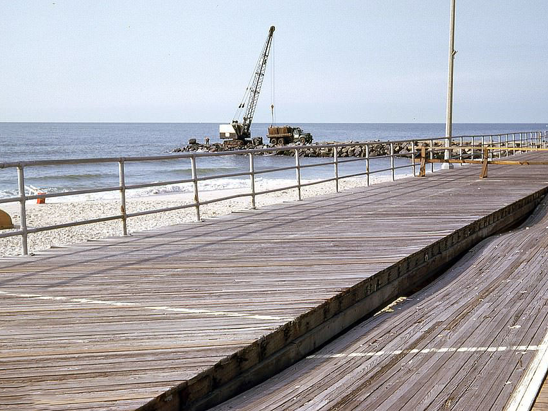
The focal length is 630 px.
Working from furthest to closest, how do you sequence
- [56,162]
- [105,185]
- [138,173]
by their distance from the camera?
[138,173] → [105,185] → [56,162]

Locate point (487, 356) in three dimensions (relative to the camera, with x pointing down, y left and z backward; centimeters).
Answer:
(93, -132, -391)

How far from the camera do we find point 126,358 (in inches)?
139

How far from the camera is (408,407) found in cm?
319

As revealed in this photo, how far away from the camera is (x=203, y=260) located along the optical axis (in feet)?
20.3

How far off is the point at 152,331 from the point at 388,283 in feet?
8.11

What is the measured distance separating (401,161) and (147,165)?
25.4 metres

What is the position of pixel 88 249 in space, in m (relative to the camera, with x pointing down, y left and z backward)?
(0.49, 2.05, -6.97)

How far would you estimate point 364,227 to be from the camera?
8.08 meters

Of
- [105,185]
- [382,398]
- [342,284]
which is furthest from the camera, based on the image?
[105,185]

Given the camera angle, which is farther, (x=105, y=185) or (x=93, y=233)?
(x=105, y=185)

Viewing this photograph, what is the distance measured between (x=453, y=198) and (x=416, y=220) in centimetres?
299

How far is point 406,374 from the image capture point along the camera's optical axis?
362 centimetres

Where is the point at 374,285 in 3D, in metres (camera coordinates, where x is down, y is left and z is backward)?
(0.68, -0.85, -5.36)

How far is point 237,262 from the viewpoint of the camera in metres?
6.04

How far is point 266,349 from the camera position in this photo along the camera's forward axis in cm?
380

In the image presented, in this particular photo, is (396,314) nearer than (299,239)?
Yes

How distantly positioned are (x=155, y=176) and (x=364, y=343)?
4048 centimetres

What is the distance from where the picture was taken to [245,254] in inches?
254

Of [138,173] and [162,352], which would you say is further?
[138,173]

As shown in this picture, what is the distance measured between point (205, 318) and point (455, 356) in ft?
5.33

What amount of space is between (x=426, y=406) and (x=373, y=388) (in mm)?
324

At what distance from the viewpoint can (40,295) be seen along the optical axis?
4.95m
